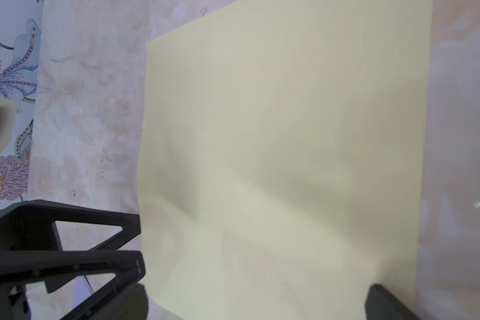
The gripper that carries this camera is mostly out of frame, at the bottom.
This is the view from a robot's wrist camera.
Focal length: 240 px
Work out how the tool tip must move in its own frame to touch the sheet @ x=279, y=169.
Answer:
right 1.0 cm, up 3.3 cm, forward 4.5 cm
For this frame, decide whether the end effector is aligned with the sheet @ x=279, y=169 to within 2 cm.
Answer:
no
